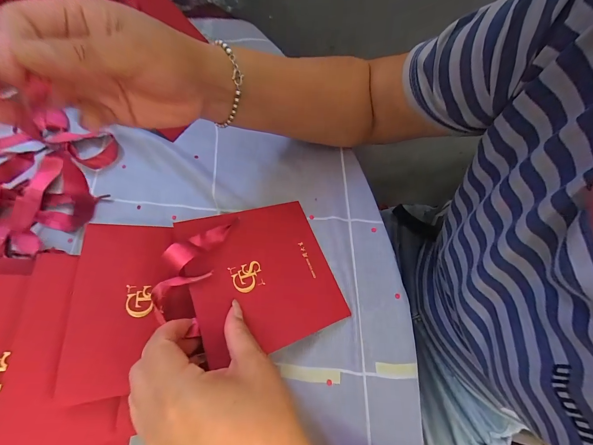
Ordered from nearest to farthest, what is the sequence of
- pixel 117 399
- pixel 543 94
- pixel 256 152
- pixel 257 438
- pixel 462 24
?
pixel 257 438 < pixel 543 94 < pixel 117 399 < pixel 462 24 < pixel 256 152

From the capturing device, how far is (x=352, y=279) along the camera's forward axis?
27.2 cm

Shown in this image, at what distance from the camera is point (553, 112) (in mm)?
176

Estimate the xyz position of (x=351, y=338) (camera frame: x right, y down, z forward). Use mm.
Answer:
(55, 115, 255)

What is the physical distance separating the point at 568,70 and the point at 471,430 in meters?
0.469

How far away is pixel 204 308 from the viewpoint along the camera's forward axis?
22.2 centimetres

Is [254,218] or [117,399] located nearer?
[117,399]

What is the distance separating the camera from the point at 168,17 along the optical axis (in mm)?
347

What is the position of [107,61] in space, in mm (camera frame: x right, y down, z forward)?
(-112, -95, 153)

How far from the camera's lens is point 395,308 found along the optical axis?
26.5 cm

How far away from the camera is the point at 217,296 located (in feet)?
0.754

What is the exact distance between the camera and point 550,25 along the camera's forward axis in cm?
16.1

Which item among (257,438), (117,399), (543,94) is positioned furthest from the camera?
(117,399)

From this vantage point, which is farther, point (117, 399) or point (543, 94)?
point (117, 399)

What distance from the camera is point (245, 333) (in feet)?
0.655

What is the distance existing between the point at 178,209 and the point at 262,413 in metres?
0.240

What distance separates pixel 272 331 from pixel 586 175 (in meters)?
0.250

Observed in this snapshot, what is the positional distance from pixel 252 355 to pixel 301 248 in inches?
4.93

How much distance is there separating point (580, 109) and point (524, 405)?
240mm

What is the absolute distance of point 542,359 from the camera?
0.205 m

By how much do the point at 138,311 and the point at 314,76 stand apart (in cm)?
27.4

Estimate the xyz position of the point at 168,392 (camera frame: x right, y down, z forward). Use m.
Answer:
(-0.072, 0.095, 0.145)

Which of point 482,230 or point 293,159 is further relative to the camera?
point 293,159
